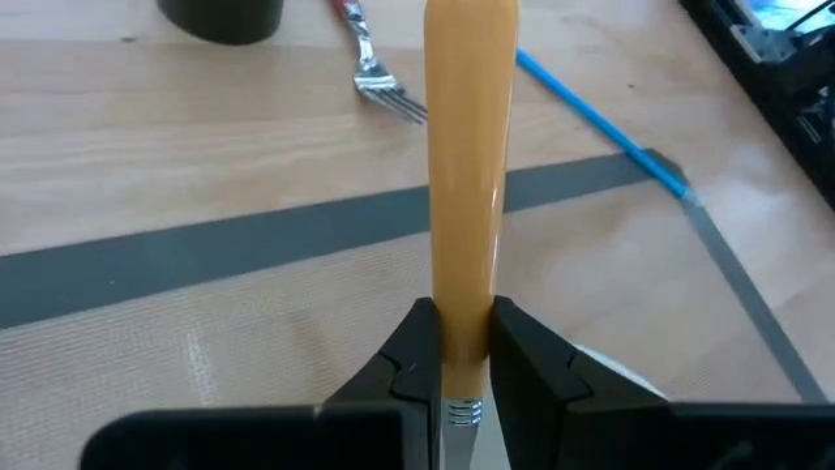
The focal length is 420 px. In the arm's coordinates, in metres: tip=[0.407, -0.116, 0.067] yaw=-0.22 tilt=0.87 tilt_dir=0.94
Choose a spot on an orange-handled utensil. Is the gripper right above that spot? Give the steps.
Orange-handled utensil: pixel (466, 170)
Going straight down, the gripper lands at: (460, 313)
Error right in the picture ≈ -0.018 m
Error up in the picture ≈ 0.017 m
Picture right, in the arm's axes = (cos(yaw), sin(yaw)) = (cos(-0.22), sin(-0.22)) = (0.976, -0.218)
Picture up, in the arm's axes = (-sin(yaw), cos(yaw)) = (0.218, 0.976)
Move = error right × picture right + error up × picture up = -0.018 × (0.976, -0.218) + 0.017 × (0.218, 0.976) = (-0.014, 0.021) m
Goal = tip + move = (0.407, -0.116) + (-0.014, 0.021) = (0.393, -0.095) m
Distance to move = √((-0.014)² + 0.021²) = 0.025 m
Lined up (within 0.02 m)? 0.025 ≥ 0.02, so no
